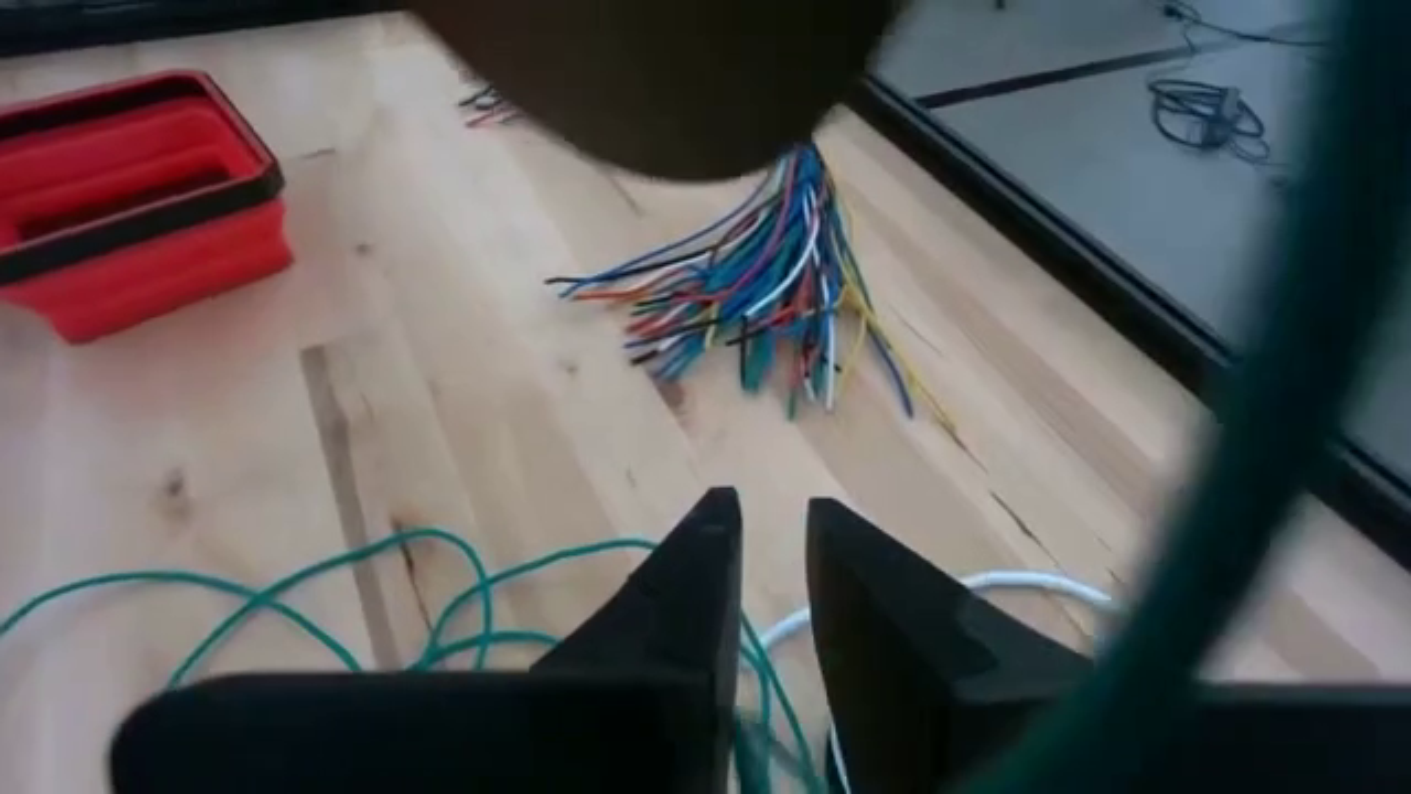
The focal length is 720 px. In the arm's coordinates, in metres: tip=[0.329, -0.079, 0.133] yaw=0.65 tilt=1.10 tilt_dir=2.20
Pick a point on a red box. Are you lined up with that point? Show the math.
Red box: at (139, 168)
Going straight down, the gripper lands at: (728, 778)
Error right in the picture ≈ -0.291 m
Error up in the picture ≈ 0.260 m
Picture right, in the arm's axes = (cos(yaw), sin(yaw)) = (cos(0.65), sin(0.65)) = (0.796, 0.605)
Picture up, in the arm's axes = (-sin(yaw), cos(yaw)) = (-0.605, 0.796)
Move = error right × picture right + error up × picture up = -0.291 × (0.796, 0.605) + 0.260 × (-0.605, 0.796) = (-0.389, 0.031) m
New position = tip + move = (0.329, -0.079) + (-0.389, 0.031) = (-0.060, -0.048) m
Length of the move = √((-0.389)² + 0.031²) = 0.390 m
Lined up (within 0.02 m)? 0.390 ≥ 0.02, so no
